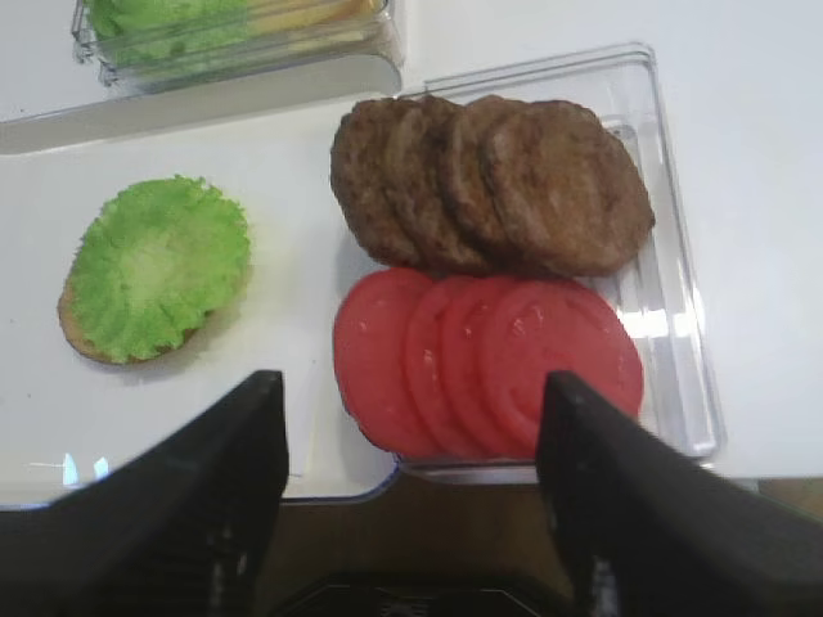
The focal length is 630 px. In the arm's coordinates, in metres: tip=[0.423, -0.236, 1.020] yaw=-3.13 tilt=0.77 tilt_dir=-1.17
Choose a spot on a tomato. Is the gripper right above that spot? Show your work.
Tomato: at (489, 366)
Where the gripper would land: (551, 464)
Error right in the image ≈ -0.018 m
Error up in the image ≈ 0.038 m
Image right, in the arm's axes = (cos(yaw), sin(yaw)) = (cos(-3.13), sin(-3.13)) = (-1.000, -0.012)
Image up, in the arm's axes = (-sin(yaw), cos(yaw)) = (0.012, -1.000)
Move = error right × image right + error up × image up = -0.018 × (-1.000, -0.012) + 0.038 × (0.012, -1.000) = (0.018, -0.038) m
Goal = tip + move = (0.423, -0.236) + (0.018, -0.038) = (0.441, -0.274) m
Length of the move = √(0.018² + (-0.038)²) = 0.042 m
Lined up (within 0.02 m)? 0.042 ≥ 0.02, so no
